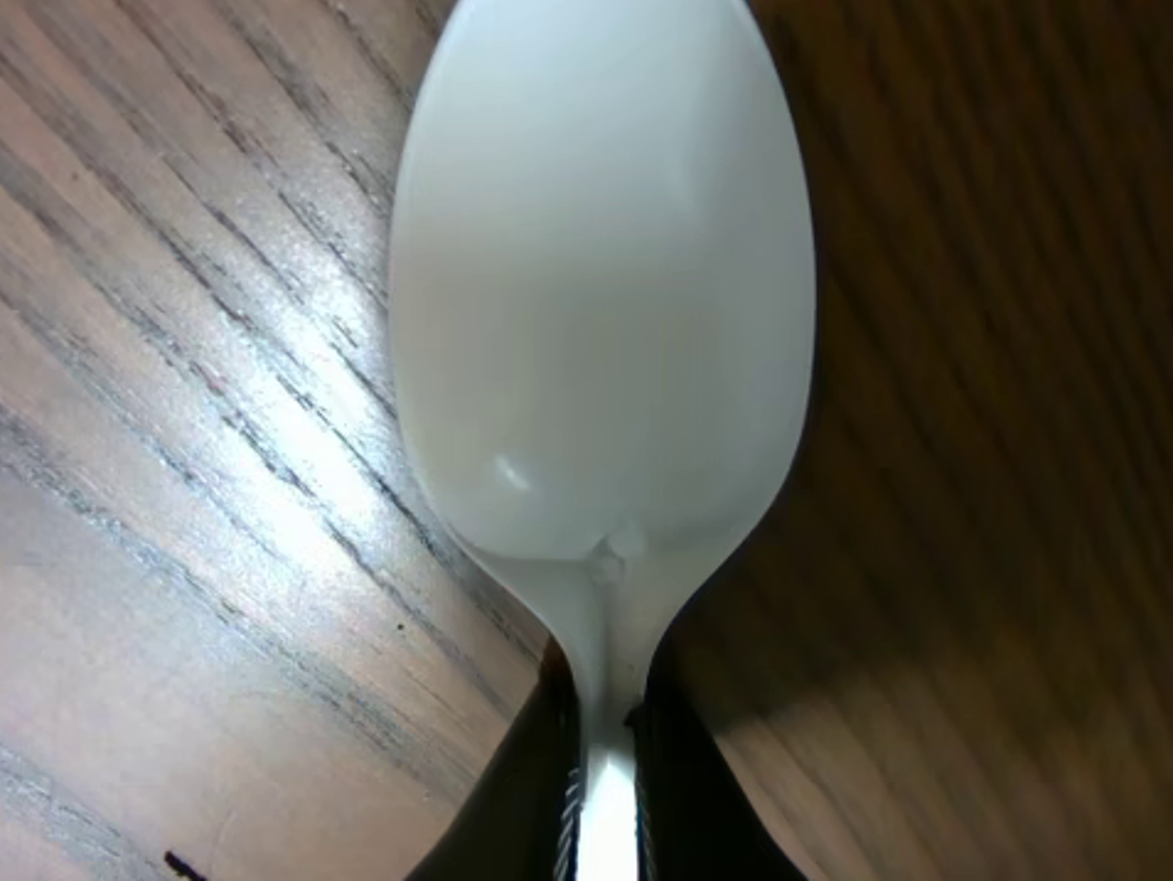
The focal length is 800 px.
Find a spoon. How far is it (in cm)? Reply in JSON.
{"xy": [606, 264], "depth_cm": 6.8}
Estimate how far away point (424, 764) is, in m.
0.10
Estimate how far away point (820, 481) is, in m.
0.08
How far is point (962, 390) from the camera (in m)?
0.08
